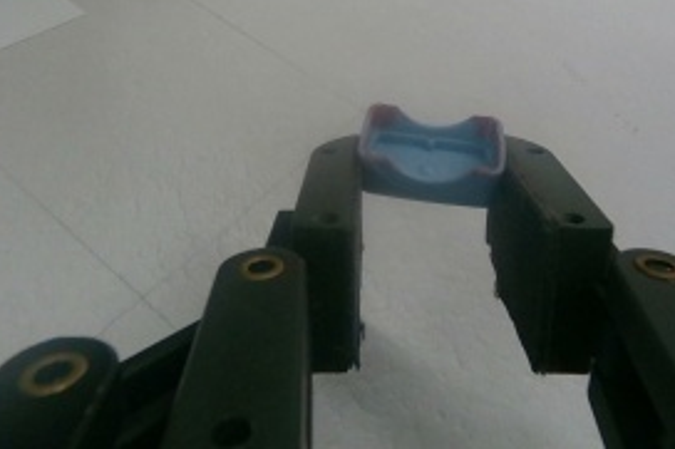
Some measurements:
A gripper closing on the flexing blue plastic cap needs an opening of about 12 mm.
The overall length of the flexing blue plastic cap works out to 23 mm.
